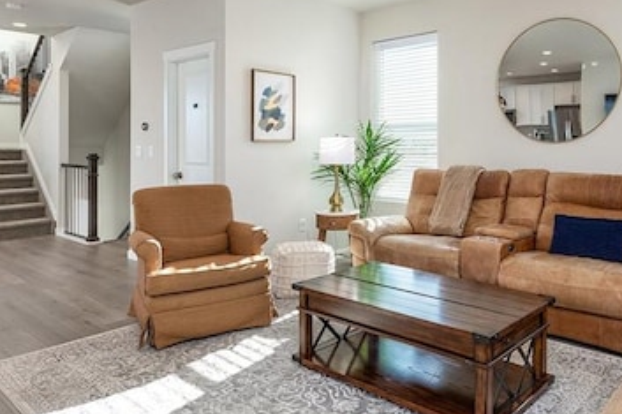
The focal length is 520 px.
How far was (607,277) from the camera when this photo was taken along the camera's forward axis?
3.04 metres

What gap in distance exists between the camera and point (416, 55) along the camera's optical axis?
5.26 metres

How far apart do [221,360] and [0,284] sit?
9.24 feet

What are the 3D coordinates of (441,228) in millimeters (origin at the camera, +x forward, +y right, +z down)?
(4321, 1105, 166)

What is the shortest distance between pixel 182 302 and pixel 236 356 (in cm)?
48

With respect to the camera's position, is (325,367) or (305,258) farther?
(305,258)

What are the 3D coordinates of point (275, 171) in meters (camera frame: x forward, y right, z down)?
(5.04, -0.31, -0.36)

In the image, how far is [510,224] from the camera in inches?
161

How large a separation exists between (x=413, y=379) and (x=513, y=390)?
49cm

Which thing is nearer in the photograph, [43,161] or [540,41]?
[540,41]

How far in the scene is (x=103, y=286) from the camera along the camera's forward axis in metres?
4.84

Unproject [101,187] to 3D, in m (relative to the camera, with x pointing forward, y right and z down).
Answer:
(8.28, -3.11, -0.34)

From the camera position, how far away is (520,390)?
2.54m

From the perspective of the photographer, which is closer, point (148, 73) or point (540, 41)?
point (540, 41)

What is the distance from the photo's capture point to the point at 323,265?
440cm

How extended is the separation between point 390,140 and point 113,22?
12.2 ft

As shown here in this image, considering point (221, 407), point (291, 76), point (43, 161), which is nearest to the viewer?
point (221, 407)

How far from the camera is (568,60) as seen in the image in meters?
4.07

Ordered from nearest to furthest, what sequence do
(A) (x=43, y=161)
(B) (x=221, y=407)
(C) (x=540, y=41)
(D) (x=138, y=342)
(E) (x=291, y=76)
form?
1. (B) (x=221, y=407)
2. (D) (x=138, y=342)
3. (C) (x=540, y=41)
4. (E) (x=291, y=76)
5. (A) (x=43, y=161)

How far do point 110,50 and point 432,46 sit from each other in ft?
14.9

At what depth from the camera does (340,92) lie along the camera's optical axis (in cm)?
555

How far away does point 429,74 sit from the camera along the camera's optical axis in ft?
16.9

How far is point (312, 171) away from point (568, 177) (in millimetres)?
2489
